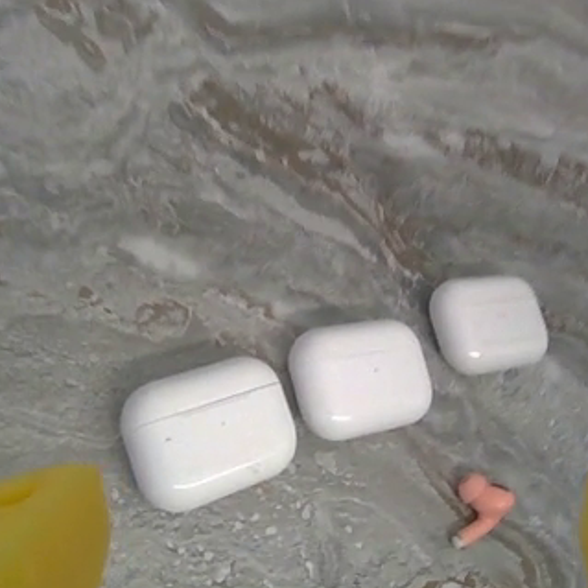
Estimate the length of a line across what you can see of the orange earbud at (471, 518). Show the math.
Physical span ≈ 2.9 cm
Opposite edges: (456, 546), (492, 482)
Apparent span = √((492 − 456)² + (546 − 482)²) = 73 px
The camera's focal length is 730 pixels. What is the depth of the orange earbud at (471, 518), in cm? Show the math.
Depth = focal length × physical span / apparent span = 730 × 2.9 / 73 = 29.0 cm
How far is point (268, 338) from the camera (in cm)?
29.3
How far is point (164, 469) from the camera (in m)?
0.234
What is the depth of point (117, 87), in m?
0.314
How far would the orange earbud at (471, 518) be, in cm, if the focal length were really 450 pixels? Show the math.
Depth = focal length × physical span / apparent span = 450 × 2.9 / 73 = 17.9 cm
